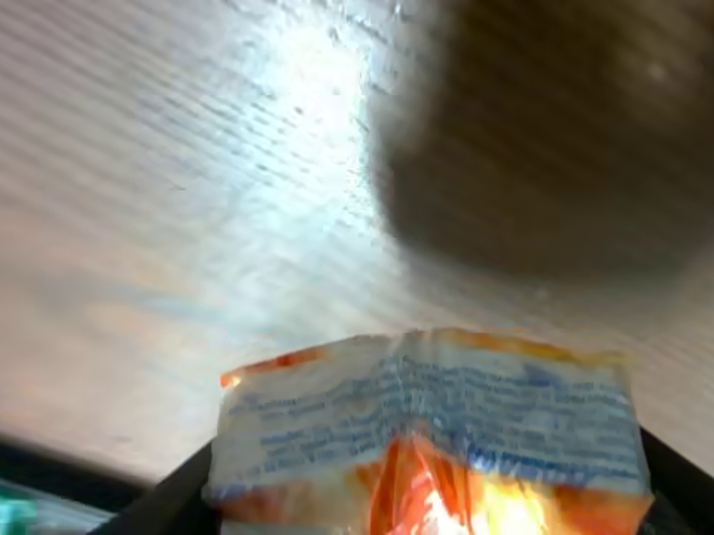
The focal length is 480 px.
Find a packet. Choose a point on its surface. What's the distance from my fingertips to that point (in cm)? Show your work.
Where the fingertips would meet: at (412, 442), depth ≈ 9.5 cm
Packet: at (445, 430), depth ≈ 6.6 cm
Ahead = object depth − fingertip depth = 6.6 − 9.5 = -2.9 cm
Right of the fingertips ≈ 0.5 cm
Down from the fingertips ≈ -1.2 cm
Total distance = √(ahead² + right² + down²) = √((-2.9)² + 0.5² + (-1.2)²) = 3.2 cm
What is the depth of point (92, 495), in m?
0.267
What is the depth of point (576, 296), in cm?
11.6
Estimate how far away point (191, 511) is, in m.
0.063
